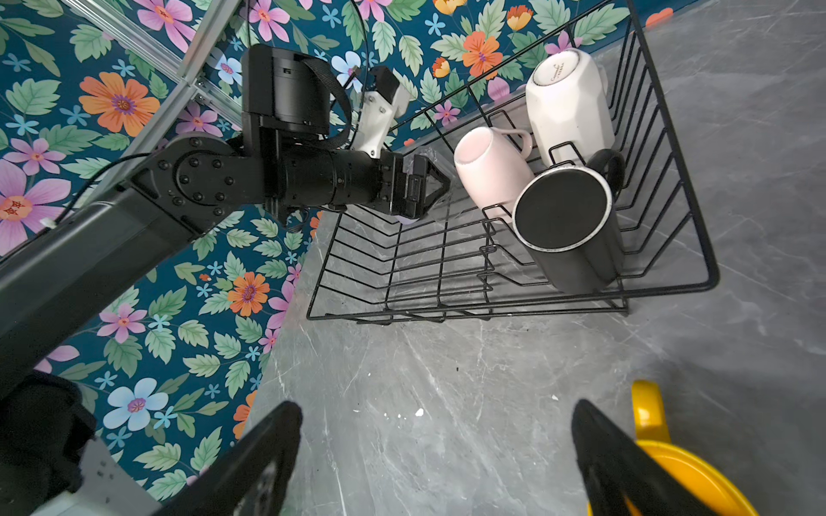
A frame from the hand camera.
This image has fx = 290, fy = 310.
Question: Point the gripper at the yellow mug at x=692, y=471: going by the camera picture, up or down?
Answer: down

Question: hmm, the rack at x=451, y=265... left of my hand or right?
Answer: right

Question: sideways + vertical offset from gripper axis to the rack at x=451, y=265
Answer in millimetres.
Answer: right 36; down 140

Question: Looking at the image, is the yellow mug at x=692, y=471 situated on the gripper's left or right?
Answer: right

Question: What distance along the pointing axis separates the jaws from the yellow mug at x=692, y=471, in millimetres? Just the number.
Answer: 30

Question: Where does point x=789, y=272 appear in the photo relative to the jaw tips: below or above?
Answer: above

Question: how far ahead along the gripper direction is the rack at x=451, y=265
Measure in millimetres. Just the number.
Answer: 334

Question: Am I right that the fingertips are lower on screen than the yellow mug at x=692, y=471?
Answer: no

